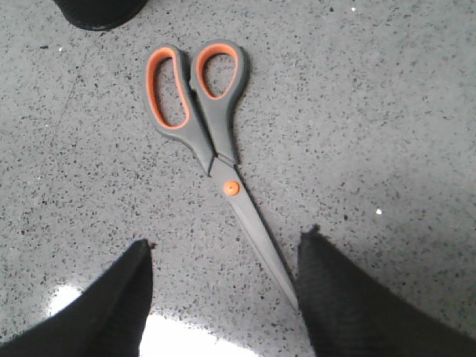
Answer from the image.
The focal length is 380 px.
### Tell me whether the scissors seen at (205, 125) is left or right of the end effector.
left

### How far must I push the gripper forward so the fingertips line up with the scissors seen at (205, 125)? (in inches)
about 6.3in

